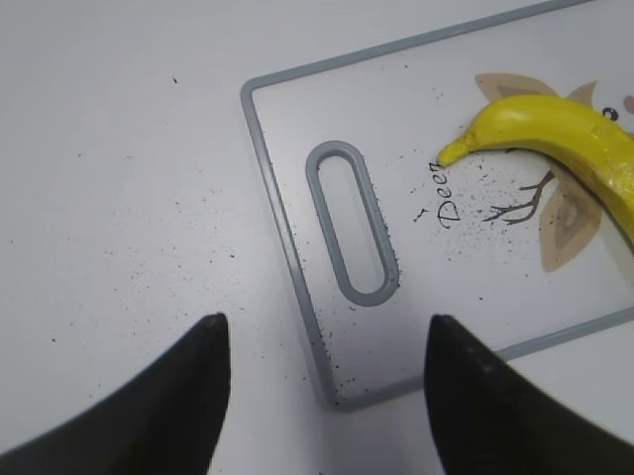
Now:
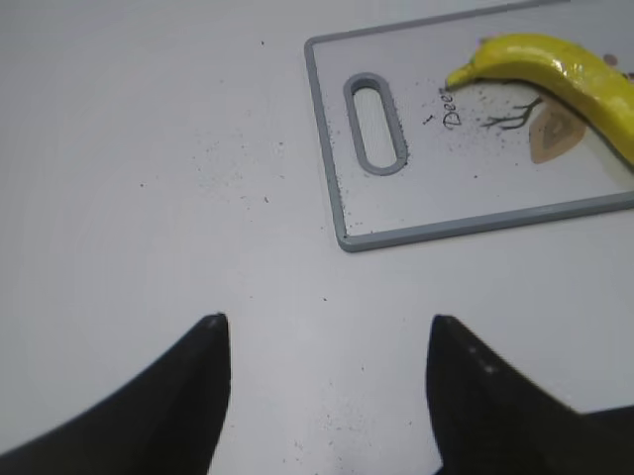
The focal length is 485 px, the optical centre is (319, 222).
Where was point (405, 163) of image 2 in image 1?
[397, 286]
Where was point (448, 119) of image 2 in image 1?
[443, 212]
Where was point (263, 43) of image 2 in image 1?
[176, 84]
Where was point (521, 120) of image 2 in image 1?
[530, 208]
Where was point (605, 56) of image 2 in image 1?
[625, 99]
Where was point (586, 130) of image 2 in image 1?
[602, 216]
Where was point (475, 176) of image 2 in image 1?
[480, 296]
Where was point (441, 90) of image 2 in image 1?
[432, 166]
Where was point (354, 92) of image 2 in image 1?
[318, 166]
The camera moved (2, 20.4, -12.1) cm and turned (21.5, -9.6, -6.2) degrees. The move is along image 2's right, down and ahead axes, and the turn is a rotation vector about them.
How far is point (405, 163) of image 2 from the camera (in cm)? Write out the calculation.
Same point in image 1: (397, 286)
Lens distortion: small
With the camera's turn undone = (397, 286) rotated by (-21.5, 9.6, 6.2) degrees = (482, 514)
Disparity in y = 514 - 163 = 351 px
Pixels from centre = 514 - 222 = 292 px
Depth = (focal length × move down - pixels from centre × move ahead) / disparity = (485 × 20.4 - 292 × (-12.1)) / 351 = (9894 - (-3533.2)) / 351 = 13427.2 / 351 = 38.3 cm
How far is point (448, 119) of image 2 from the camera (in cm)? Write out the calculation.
Same point in image 1: (443, 212)
Lens distortion: small
With the camera's turn undone = (443, 212) rotated by (-21.5, 9.6, 6.2) degrees = (538, 428)
Disparity in y = 428 - 119 = 309 px
Pixels from centre = 428 - 222 = 206 px
Depth = (focal length × move down - pixels from centre × move ahead) / disparity = (485 × 20.4 - 206 × (-12.1)) / 309 = (9894 - (-2492.6)) / 309 = 12386.6 / 309 = 40.1 cm
